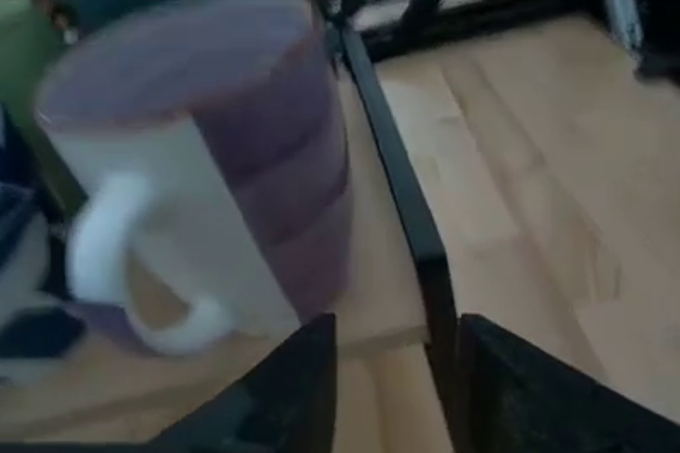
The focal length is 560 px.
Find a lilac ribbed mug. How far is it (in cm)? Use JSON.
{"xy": [190, 103], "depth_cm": 13.2}
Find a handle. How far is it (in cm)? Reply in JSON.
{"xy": [125, 199], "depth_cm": 13.8}
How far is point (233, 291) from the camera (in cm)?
17.5
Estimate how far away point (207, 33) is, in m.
0.162
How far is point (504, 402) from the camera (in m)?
0.082
